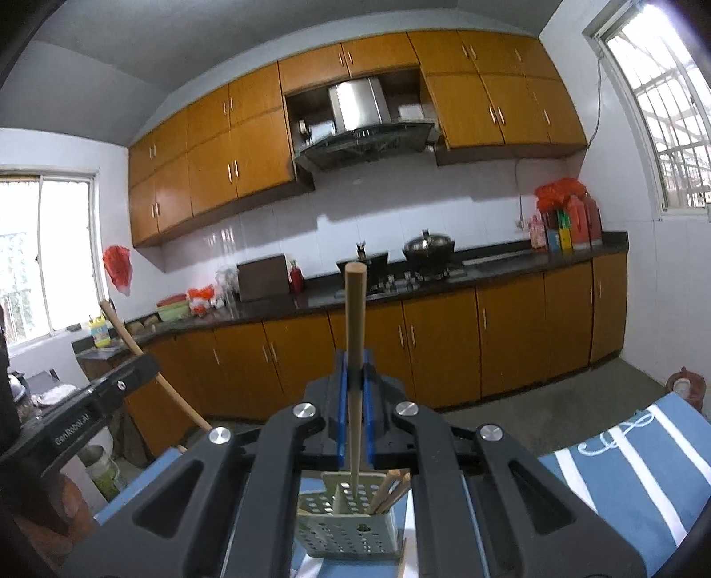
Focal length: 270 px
Between pixel (x=581, y=316) and pixel (x=395, y=387), which is nearer the lens?
=> pixel (x=395, y=387)
Between pixel (x=429, y=214) and pixel (x=493, y=128), which is nearer the lens?
=> pixel (x=493, y=128)
Between pixel (x=374, y=492) and pixel (x=210, y=269), which is nearer the lens?
=> pixel (x=374, y=492)
Estimate how far from the lens pixel (x=421, y=256) is. Use feet. Digits only.
=> 4.9
Pixel (x=395, y=387) from pixel (x=493, y=128), distance in feet? Digits only.
=> 5.7
